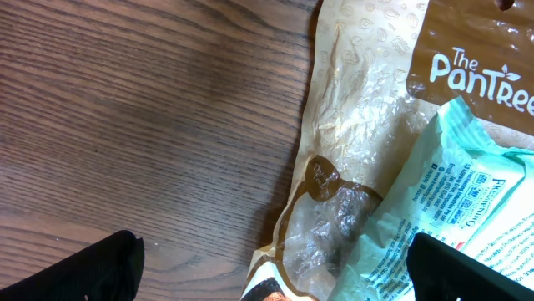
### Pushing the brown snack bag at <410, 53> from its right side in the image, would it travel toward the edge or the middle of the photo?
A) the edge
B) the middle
B

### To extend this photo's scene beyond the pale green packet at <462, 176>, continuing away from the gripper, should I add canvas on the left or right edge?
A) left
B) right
B

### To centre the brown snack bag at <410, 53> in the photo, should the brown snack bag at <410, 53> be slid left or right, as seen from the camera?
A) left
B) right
A

